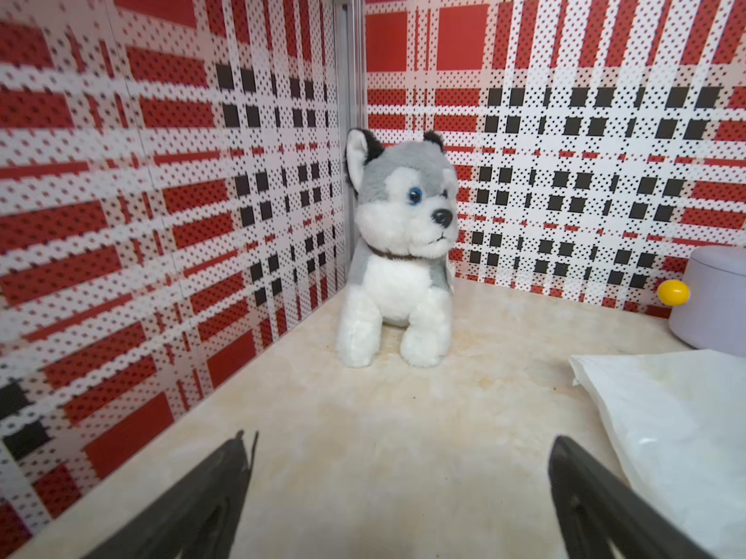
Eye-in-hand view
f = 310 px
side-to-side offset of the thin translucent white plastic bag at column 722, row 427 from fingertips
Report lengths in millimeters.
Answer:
251 millimeters to the right.
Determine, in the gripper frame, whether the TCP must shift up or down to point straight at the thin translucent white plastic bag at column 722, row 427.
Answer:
Down.
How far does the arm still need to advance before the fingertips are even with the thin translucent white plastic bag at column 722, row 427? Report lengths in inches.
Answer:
4.1 inches.
